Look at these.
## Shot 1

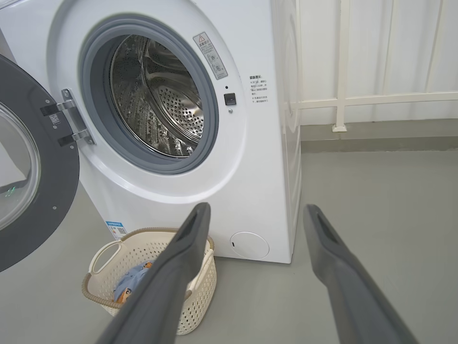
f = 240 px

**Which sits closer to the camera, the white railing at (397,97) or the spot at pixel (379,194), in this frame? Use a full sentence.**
Between the white railing at (397,97) and the spot at pixel (379,194), the lens is nearest to the spot at pixel (379,194).

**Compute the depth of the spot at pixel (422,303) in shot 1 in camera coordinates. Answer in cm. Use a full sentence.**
Seen from the camera, the spot at pixel (422,303) in shot 1 lies at a depth of 47.9 cm.

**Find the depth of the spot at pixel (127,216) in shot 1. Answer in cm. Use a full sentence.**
The camera is separated from the spot at pixel (127,216) in shot 1 by 73.0 cm.

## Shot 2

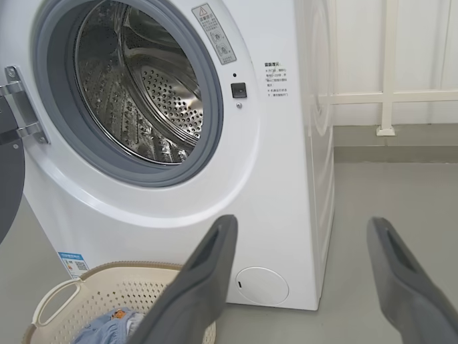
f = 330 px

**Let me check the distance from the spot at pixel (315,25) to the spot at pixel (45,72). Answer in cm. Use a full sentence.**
The direct distance between the spot at pixel (315,25) and the spot at pixel (45,72) works out to 45.4 cm.

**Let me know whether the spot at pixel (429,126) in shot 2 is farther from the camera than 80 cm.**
yes

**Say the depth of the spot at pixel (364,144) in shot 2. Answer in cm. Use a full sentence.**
The spot at pixel (364,144) in shot 2 lies at roughly 120.7 cm from the camera.

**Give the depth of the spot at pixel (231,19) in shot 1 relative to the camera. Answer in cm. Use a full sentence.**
The distance from the camera to the spot at pixel (231,19) in shot 1 comes out to 37.0 cm.

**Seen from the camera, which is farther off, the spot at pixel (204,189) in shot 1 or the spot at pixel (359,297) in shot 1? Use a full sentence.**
Of the pair the spot at pixel (204,189) in shot 1 and the spot at pixel (359,297) in shot 1, the one farther out is the spot at pixel (204,189) in shot 1.

